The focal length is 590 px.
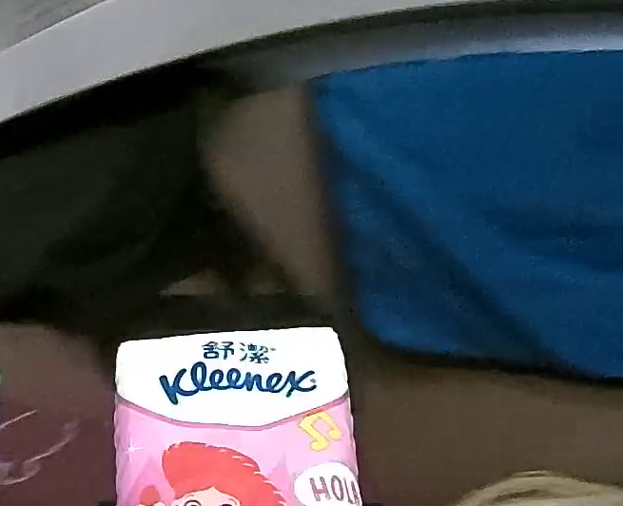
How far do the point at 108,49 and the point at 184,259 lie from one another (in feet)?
0.49

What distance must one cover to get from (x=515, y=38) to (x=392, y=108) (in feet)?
0.25

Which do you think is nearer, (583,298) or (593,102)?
(593,102)

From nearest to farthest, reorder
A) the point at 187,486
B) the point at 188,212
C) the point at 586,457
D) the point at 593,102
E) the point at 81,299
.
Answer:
the point at 187,486 → the point at 593,102 → the point at 586,457 → the point at 188,212 → the point at 81,299

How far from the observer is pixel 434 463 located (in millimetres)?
362

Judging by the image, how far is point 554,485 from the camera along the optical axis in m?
0.31

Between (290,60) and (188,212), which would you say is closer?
(290,60)

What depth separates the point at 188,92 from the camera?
35.1 centimetres

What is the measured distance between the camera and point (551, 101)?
0.26m

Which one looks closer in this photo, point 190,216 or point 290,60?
point 290,60

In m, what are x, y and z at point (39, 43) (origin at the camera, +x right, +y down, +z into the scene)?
(-0.180, -0.154, 0.358)

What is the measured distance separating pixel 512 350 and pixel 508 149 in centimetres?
10.8

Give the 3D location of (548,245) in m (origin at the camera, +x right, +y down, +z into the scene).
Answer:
(0.121, -0.008, 0.284)

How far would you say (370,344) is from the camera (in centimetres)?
35.6

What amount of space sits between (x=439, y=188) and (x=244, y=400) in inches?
8.35

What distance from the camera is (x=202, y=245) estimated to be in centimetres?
38.0

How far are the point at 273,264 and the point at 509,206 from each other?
5.10 inches

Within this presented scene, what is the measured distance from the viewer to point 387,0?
0.27 m

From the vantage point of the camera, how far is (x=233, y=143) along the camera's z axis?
353 millimetres

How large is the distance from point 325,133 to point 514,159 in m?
0.10

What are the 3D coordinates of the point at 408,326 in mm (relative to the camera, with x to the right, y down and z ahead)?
(56, 41, 331)

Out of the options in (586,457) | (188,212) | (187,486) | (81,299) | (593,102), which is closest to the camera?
(187,486)

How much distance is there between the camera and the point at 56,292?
41.9 centimetres
